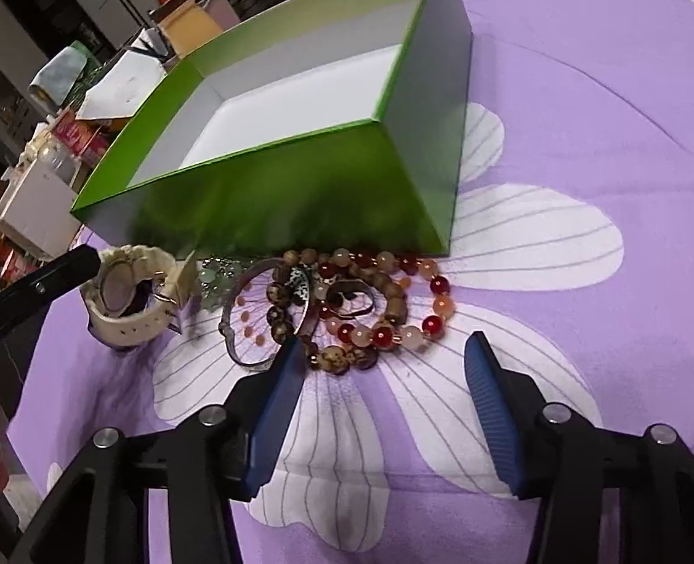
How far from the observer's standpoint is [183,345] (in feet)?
0.68

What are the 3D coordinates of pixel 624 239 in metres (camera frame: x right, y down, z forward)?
(0.108, -0.014, 0.118)

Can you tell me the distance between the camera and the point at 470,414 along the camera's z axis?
4.78 inches

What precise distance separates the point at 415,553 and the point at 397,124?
143 mm

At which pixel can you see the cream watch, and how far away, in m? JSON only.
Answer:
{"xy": [129, 304], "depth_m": 0.208}

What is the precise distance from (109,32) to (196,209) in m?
3.30

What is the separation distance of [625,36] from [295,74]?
0.919 feet

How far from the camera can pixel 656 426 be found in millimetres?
62

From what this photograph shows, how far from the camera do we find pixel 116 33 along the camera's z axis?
2.11m

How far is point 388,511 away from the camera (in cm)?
11.7

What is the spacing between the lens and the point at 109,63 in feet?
1.55

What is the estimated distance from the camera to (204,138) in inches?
13.24

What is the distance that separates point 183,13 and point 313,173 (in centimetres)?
41.2

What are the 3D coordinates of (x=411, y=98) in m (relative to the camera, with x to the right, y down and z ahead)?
(0.021, -0.063, 0.117)

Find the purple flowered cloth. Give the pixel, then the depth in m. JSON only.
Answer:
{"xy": [667, 213], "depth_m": 0.111}

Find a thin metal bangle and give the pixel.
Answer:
[244,330]

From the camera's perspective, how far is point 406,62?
4.45 inches

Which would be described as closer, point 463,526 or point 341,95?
point 463,526

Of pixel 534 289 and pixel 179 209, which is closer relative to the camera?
pixel 534 289
